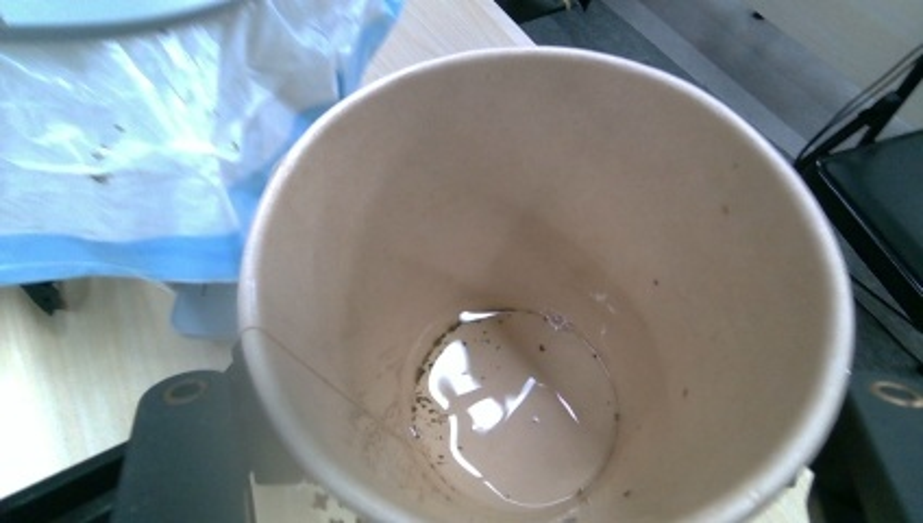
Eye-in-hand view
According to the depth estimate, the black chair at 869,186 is 79 centimetres from the camera.
